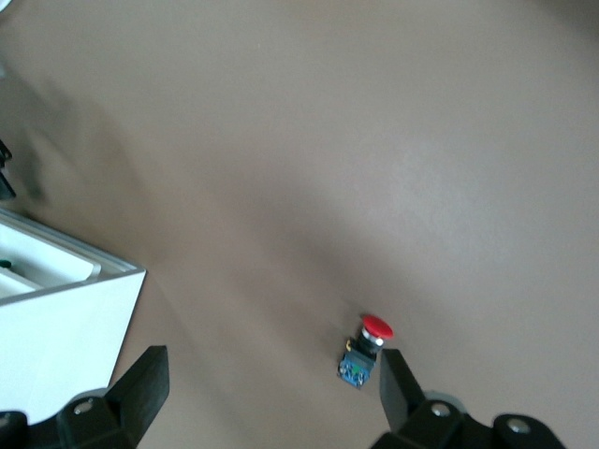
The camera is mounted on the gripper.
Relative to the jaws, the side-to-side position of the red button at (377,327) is 0.10m right.
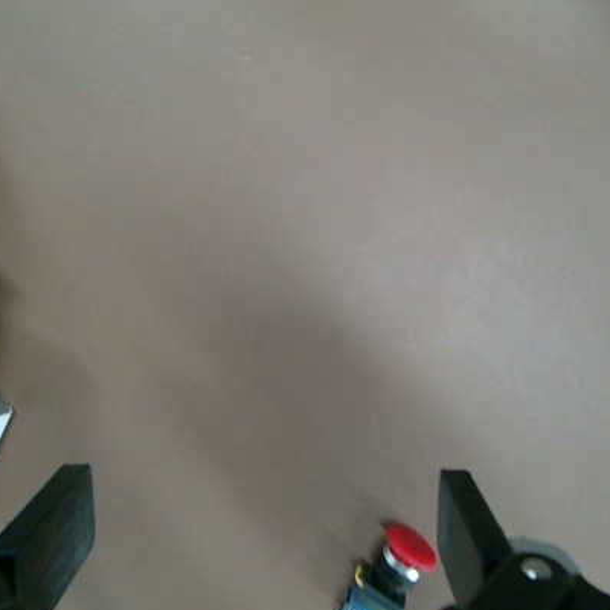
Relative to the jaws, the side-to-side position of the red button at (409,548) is 0.08m right.
